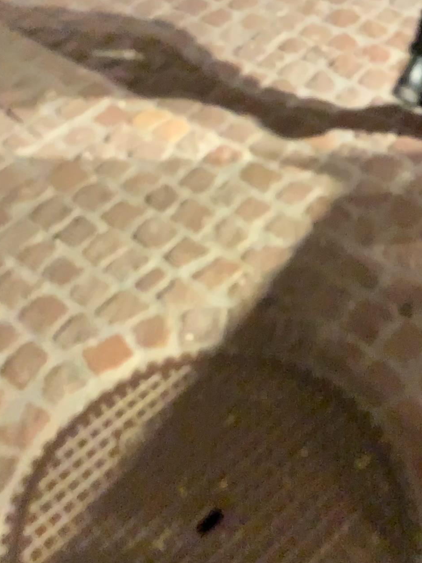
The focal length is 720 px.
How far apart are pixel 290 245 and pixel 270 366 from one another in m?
0.34

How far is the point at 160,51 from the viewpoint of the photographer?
7.59ft

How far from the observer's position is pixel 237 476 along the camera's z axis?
53.2 inches

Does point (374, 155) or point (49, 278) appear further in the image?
point (374, 155)

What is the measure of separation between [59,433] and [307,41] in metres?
1.50

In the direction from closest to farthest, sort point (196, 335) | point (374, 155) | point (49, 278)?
point (196, 335) < point (49, 278) < point (374, 155)

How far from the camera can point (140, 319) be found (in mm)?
1613

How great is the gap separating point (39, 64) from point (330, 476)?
1.61m

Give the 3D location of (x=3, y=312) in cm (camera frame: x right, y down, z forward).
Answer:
(-47, 7, 166)

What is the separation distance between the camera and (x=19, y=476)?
1.39 m

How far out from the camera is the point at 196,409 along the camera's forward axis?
4.76 feet

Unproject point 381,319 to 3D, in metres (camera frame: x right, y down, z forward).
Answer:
(0.37, 0.08, 1.55)

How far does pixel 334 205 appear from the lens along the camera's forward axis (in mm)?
1791

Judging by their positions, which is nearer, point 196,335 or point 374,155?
point 196,335

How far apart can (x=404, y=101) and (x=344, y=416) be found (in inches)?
34.1

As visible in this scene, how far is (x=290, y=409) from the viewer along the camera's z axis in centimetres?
143

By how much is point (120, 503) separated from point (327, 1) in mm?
1849

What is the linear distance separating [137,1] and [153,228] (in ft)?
3.70

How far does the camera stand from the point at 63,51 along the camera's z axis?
2.34m

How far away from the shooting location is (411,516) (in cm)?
127

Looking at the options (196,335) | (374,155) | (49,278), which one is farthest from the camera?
(374,155)

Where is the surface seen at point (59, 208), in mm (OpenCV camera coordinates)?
(-388, -187, 1871)
